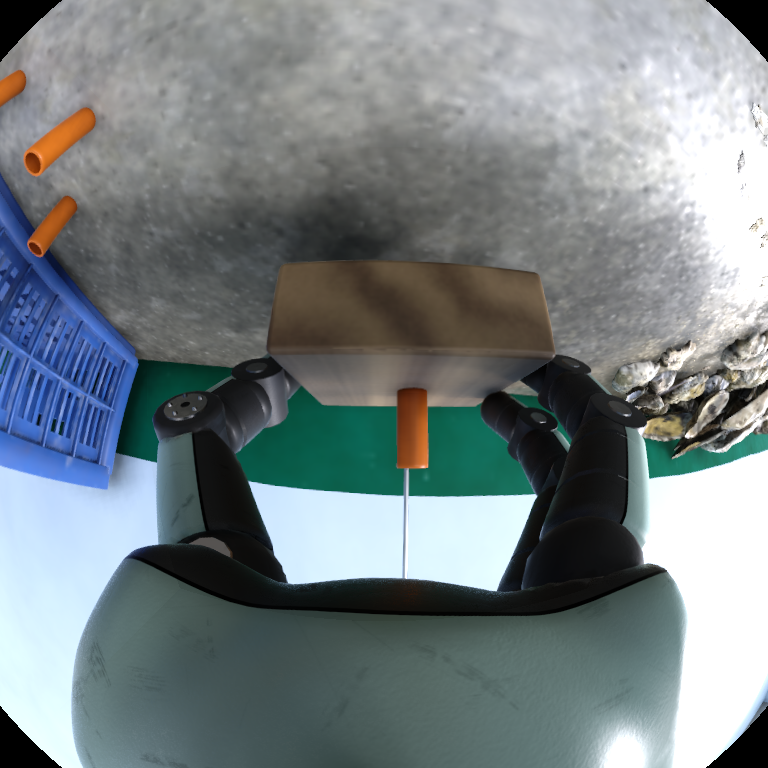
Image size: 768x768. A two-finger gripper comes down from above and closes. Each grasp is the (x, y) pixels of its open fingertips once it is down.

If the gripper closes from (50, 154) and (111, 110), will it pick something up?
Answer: Yes

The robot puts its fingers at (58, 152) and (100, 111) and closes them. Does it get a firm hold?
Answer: Yes

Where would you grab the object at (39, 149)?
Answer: [[61, 100], [88, 155]]

